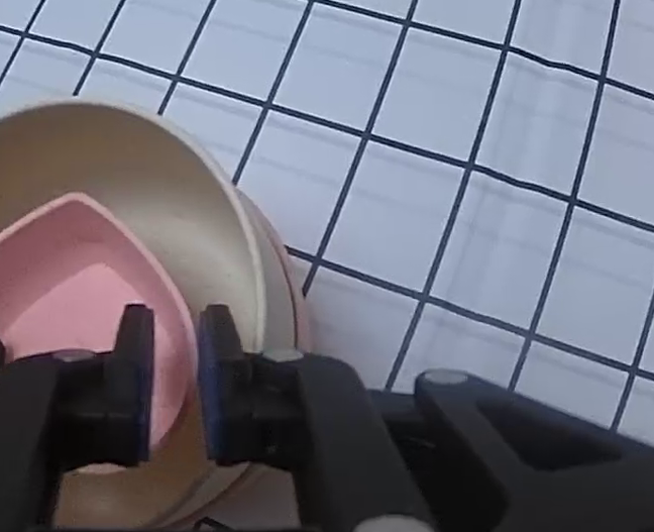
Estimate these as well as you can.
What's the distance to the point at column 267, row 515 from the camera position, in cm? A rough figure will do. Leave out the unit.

22

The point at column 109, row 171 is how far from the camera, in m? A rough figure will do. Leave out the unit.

0.18

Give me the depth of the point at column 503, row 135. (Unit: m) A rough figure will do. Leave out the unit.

0.26

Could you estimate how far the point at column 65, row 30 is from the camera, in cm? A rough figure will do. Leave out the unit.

29

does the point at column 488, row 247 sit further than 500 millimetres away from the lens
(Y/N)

N.

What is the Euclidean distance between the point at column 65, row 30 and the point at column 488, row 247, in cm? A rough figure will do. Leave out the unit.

19

